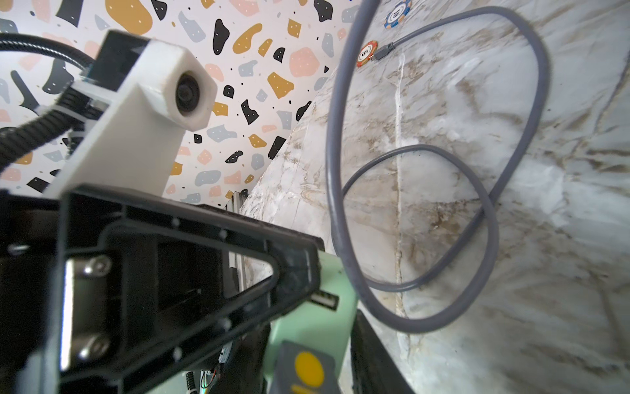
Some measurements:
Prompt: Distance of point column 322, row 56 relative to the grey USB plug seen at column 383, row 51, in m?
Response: 0.200 m

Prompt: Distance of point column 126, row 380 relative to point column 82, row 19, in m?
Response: 0.504 m

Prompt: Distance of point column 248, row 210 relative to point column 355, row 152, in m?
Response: 0.263 m

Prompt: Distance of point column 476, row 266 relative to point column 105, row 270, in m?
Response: 0.180 m

